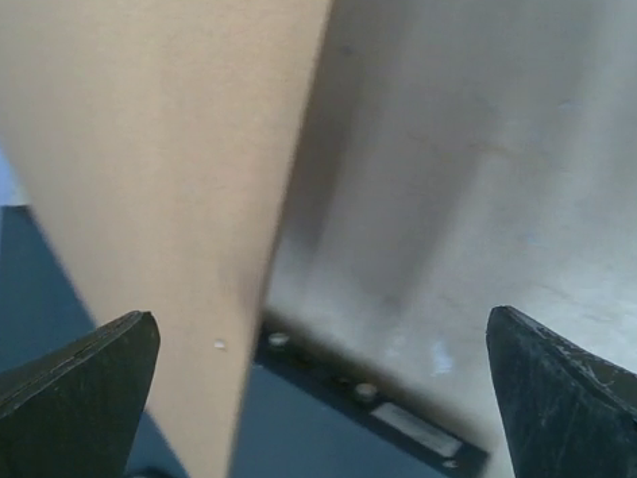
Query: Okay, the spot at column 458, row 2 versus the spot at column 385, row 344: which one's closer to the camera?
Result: the spot at column 458, row 2
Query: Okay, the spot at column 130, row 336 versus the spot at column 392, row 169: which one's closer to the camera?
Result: the spot at column 130, row 336
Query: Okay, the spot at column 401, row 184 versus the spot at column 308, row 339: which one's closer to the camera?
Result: the spot at column 401, row 184
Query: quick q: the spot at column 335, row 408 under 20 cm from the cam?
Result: no
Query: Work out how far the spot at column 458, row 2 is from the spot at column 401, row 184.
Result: 10.6 cm
